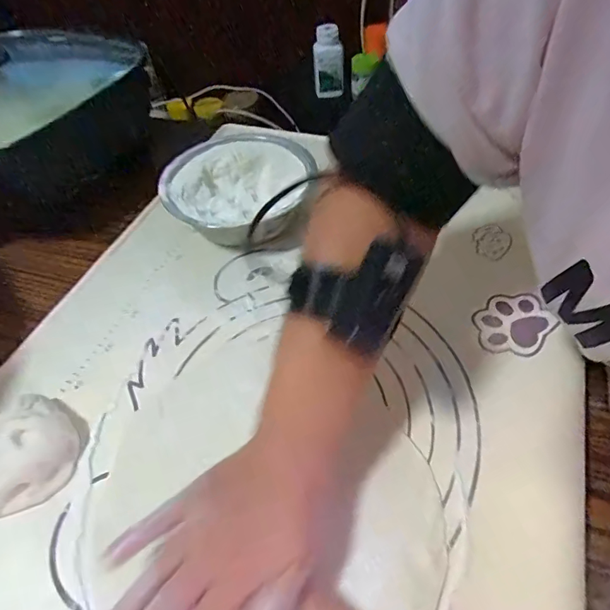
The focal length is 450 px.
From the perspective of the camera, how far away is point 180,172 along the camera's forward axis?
510 mm

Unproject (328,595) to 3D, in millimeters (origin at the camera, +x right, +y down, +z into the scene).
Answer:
(15, 185, 283)

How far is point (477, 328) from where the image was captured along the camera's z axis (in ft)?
1.356

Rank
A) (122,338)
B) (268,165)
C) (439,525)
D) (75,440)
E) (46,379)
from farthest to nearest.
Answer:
(268,165) > (122,338) > (46,379) > (75,440) > (439,525)

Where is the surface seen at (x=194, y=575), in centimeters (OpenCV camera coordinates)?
(-6.4, 15.7, 25.9)

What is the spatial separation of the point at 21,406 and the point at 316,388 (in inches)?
9.32

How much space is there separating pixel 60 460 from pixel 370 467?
23.8 cm

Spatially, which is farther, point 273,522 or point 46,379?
point 46,379

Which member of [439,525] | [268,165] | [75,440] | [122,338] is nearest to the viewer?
[439,525]

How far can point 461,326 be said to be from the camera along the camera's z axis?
19.58 inches

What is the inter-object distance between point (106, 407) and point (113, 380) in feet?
0.091

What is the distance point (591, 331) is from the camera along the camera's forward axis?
257 millimetres

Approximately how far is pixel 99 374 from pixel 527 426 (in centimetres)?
37.3

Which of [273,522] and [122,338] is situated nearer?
[273,522]

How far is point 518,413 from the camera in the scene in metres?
0.365

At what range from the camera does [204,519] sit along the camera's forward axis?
275 mm

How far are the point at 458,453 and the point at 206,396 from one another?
0.684 ft

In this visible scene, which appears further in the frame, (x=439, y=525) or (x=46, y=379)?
(x=46, y=379)

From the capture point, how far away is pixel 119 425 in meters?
0.370

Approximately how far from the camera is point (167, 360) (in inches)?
15.98

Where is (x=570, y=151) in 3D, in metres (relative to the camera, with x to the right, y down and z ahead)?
(0.128, -0.074, 0.216)

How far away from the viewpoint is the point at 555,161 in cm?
22.5

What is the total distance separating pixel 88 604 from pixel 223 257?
32.3cm
